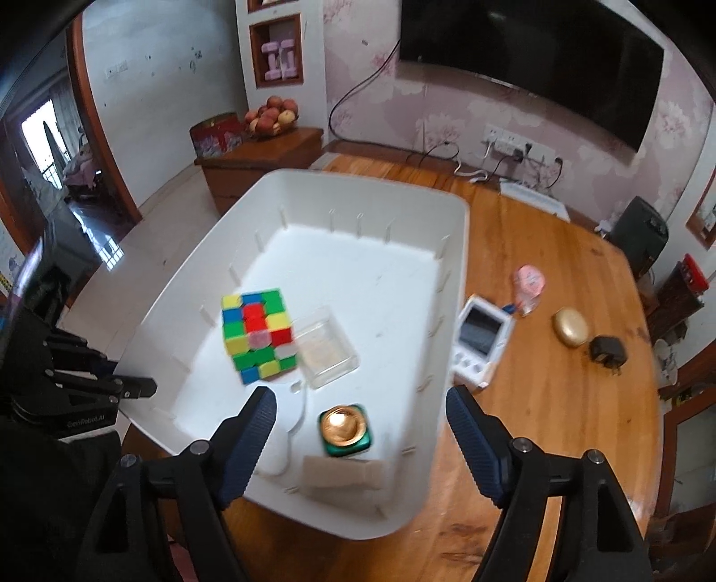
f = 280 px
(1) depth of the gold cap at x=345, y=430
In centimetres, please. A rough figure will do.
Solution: 19
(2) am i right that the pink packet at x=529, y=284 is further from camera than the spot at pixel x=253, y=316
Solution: Yep.
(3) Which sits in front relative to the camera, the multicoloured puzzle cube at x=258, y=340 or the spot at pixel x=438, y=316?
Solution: multicoloured puzzle cube at x=258, y=340
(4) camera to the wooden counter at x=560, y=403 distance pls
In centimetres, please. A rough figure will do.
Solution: 24
